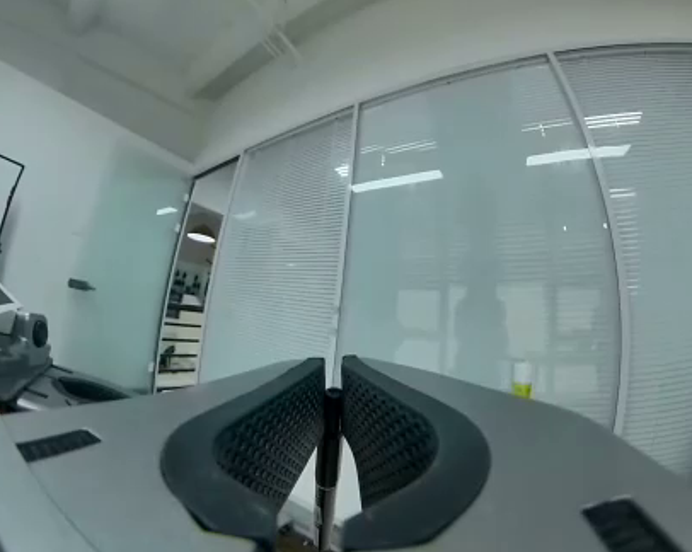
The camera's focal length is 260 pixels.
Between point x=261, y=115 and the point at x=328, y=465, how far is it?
~2.40 metres

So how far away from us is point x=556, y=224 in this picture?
~0.76 metres

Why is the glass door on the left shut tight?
It isn't shut; it's standing open.

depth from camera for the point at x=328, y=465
~0.11 metres

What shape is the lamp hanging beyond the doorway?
A rounded dome

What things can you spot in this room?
Gripper fingers, a dark pen-like stick, glass panels, blinds, an open glass door, a hanging lamp, shelves

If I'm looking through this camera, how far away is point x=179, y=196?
~2.31 metres

